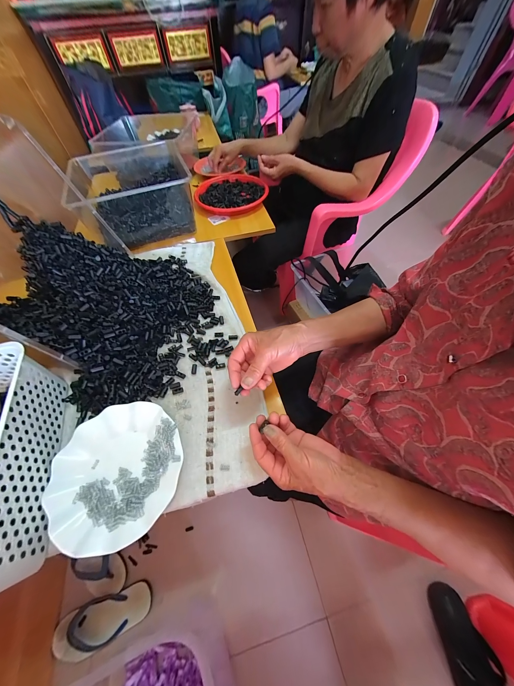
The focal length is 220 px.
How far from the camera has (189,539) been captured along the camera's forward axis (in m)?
0.671

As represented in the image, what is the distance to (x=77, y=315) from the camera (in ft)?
1.331

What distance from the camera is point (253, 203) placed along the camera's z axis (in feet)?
2.256

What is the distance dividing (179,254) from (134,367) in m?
0.345

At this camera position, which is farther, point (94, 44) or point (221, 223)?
point (94, 44)

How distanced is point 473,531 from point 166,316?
21.57 inches

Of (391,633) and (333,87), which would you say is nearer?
(391,633)

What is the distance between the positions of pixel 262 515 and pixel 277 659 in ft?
0.917

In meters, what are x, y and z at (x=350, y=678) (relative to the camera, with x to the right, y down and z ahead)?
(0.217, 0.783, 0.526)

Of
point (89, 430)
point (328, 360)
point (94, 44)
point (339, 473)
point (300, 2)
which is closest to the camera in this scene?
point (339, 473)

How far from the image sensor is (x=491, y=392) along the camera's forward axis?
19.4 cm

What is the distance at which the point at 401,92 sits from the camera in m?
0.586

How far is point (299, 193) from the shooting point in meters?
0.867

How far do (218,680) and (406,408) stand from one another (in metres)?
0.783

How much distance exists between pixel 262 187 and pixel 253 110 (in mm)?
1100

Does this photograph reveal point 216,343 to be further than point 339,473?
Yes

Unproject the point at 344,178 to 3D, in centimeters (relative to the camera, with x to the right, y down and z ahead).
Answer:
(29.1, -54.8, 74.0)

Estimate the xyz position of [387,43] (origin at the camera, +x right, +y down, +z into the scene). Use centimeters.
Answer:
(34.3, -78.8, 58.5)

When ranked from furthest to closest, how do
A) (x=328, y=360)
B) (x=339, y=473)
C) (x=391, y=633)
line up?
(x=391, y=633) > (x=328, y=360) > (x=339, y=473)

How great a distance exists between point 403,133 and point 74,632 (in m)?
1.601

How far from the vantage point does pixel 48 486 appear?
1.027 feet

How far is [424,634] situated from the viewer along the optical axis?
1.828ft

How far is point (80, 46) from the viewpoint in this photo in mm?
1172
